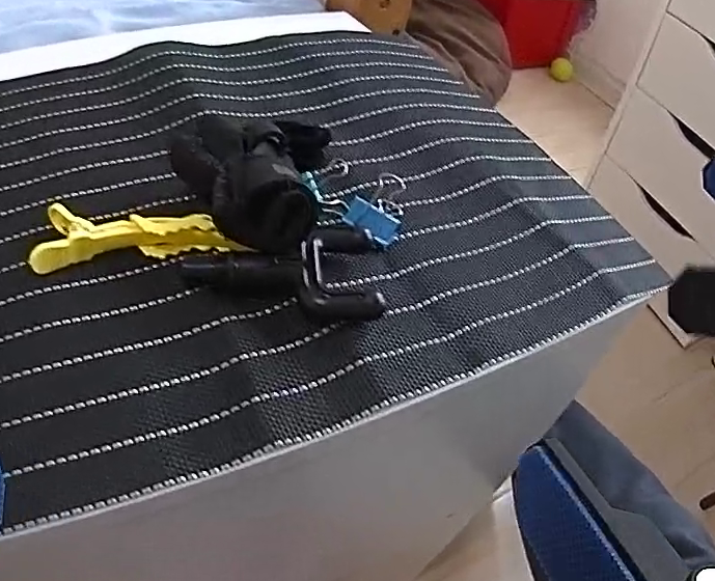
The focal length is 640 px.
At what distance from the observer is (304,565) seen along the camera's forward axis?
37.3 cm

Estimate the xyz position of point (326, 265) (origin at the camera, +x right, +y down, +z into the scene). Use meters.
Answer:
(-0.014, -0.011, 0.284)

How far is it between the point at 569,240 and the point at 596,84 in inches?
61.50

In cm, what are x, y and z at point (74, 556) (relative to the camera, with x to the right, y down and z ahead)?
(-10.2, 10.1, 20.6)

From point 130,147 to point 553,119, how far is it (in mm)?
1378

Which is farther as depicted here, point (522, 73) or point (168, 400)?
point (522, 73)

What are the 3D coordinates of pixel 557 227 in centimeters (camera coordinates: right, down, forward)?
(11.0, -3.3, 33.8)

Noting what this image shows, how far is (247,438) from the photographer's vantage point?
21.9 centimetres

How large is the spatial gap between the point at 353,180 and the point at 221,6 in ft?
0.929

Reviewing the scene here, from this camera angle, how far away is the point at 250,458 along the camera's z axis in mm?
215

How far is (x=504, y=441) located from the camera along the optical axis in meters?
0.385

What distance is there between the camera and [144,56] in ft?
1.256

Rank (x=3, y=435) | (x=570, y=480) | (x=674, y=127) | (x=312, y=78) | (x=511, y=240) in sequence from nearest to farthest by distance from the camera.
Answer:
(x=570, y=480)
(x=3, y=435)
(x=511, y=240)
(x=312, y=78)
(x=674, y=127)

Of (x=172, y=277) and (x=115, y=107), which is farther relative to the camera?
(x=115, y=107)

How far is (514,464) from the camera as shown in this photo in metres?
0.463

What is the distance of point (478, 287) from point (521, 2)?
1.416m

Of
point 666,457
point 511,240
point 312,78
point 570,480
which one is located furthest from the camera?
point 666,457

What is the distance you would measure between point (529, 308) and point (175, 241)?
6.53 inches

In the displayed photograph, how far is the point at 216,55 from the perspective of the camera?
16.05 inches

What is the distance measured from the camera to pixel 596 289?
12.32 inches

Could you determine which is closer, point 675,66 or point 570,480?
point 570,480

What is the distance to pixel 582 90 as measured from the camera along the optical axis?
1.669 m

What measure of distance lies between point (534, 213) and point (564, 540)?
0.267 m
